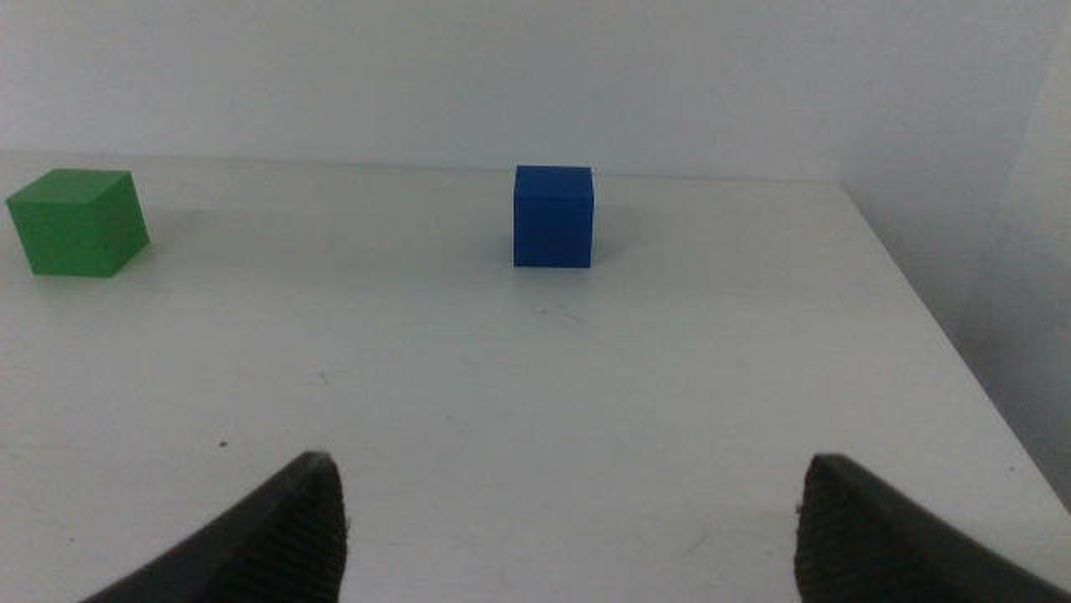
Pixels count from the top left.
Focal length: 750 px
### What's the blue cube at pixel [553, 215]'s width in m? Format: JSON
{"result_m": 0.049}

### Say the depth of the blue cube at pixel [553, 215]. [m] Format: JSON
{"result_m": 0.473}

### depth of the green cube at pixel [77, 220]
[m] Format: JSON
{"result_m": 0.456}

